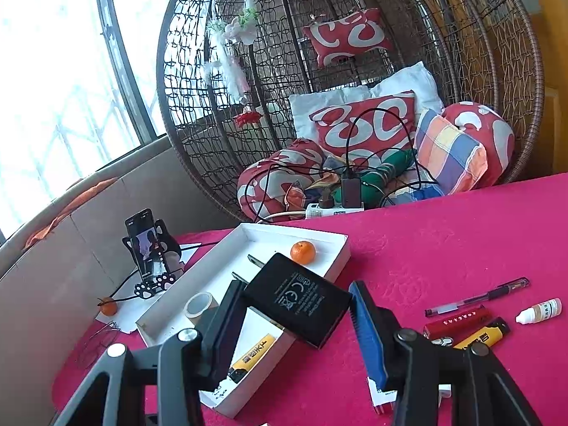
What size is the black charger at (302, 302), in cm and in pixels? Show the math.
True size ≈ 4.3 cm
Endpoints: (257, 273), (337, 324)
Size in pixels = √((337 − 257)² + (324 − 273)²) = 95 px
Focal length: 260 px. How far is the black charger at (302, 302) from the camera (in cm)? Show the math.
Distance from the camera = focal length × true size / size in pixels = 260 × 4.3 / 95 = 11.8 cm
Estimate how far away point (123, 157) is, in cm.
67.0
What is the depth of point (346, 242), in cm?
36.8
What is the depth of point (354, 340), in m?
0.267
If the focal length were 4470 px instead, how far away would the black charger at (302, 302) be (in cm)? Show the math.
Distance from the camera = focal length × true size / size in pixels = 4470 × 4.3 / 95 = 202.3 cm
